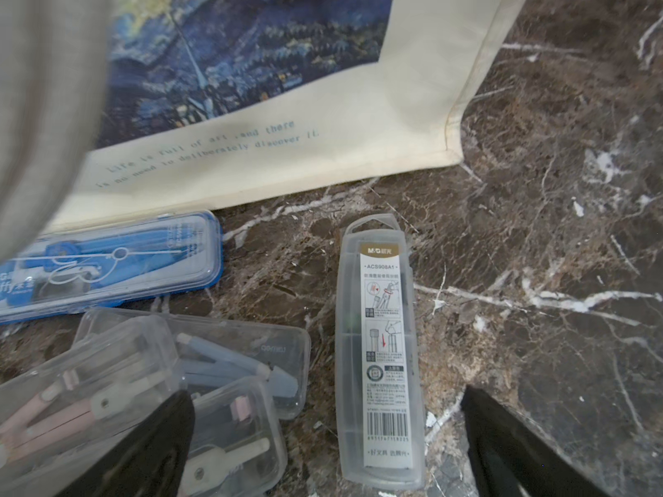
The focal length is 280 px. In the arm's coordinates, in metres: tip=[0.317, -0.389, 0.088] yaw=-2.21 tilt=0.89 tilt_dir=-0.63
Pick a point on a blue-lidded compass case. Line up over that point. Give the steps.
Blue-lidded compass case: at (96, 267)
Where the gripper would land: (329, 395)
Error right in the image ~ -0.150 m
Error up in the image ~ 0.071 m
Image right, in the arm's axes = (cos(yaw), sin(yaw)) = (cos(-2.21), sin(-2.21)) = (-0.597, -0.803)
Image up, in the arm's axes = (-sin(yaw), cos(yaw)) = (0.803, -0.597)
Move = error right * image right + error up * image up = -0.150 * (-0.597, -0.803) + 0.071 * (0.803, -0.597) = (0.147, 0.078) m
Target = tip + move = (0.317, -0.389) + (0.147, 0.078) = (0.464, -0.311) m
Distance to move = sqrt(0.147**2 + 0.078**2) = 0.166 m
Lined up before moving (within 0.02 m)? 0.166 >= 0.02, so no
